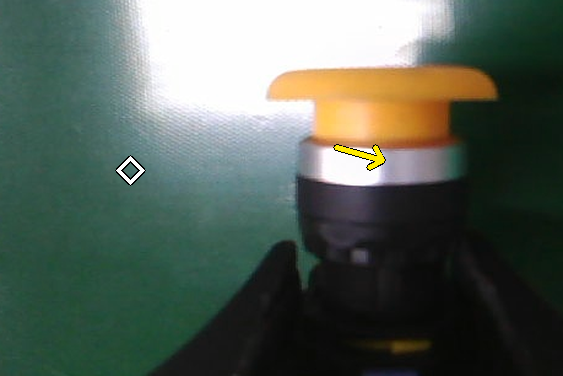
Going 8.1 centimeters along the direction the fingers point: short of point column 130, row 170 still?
nope

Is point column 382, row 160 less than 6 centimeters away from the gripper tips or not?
yep

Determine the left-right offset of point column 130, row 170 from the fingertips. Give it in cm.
left 6.9 centimeters

